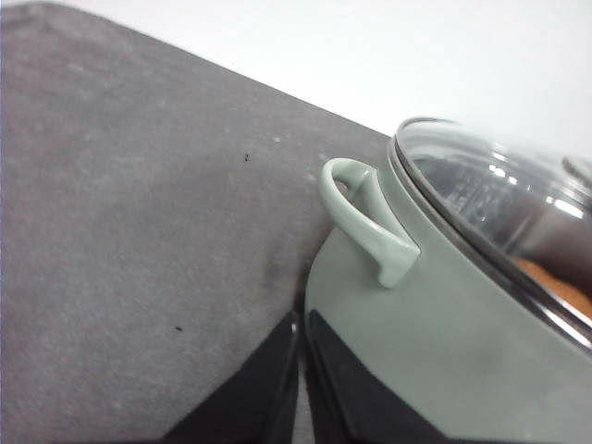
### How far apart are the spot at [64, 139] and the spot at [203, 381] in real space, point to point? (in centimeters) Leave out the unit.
25.2

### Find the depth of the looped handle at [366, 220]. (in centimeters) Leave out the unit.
18.2

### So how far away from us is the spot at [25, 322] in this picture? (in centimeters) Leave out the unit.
22.0

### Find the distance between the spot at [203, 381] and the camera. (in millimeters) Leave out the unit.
234

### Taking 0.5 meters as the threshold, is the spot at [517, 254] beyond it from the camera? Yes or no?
no

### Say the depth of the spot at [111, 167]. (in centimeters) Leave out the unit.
35.4

